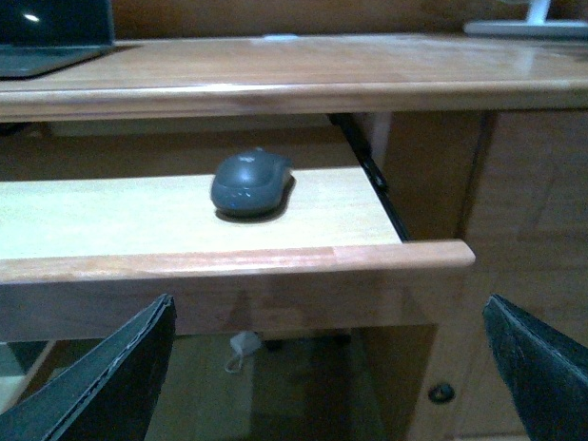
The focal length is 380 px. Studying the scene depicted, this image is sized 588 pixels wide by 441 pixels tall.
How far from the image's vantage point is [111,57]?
0.509 m

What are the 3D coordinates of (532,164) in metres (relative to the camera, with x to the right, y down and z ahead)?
(0.243, -0.057, 0.384)

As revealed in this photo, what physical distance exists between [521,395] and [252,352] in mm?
1081

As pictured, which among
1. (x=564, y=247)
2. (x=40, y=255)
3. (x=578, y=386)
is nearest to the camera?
(x=578, y=386)

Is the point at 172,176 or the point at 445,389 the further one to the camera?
the point at 445,389

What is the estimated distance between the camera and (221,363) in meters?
1.069

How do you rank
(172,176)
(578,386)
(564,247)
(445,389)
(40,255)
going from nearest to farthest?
(578,386)
(40,255)
(172,176)
(564,247)
(445,389)

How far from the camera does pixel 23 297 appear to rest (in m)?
0.200

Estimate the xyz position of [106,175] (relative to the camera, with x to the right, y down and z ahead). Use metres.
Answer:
(-0.180, -0.043, 0.362)

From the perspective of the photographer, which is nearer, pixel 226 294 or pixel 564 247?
pixel 226 294

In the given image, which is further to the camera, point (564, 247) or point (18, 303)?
point (564, 247)

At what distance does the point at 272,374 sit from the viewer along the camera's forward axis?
1028 millimetres

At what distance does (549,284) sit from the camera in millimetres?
474

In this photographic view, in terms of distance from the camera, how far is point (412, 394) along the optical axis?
0.641 metres

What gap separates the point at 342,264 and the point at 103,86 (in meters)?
0.278

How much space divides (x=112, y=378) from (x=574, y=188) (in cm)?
47.2

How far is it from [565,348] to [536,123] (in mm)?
354

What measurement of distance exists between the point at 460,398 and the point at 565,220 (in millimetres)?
349

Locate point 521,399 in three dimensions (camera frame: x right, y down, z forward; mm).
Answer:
(53, 42, 87)

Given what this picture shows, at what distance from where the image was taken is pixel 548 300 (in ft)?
1.607

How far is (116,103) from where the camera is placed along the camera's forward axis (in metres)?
0.323

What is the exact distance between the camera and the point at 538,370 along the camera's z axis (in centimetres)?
8.1

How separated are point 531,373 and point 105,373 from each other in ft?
0.293
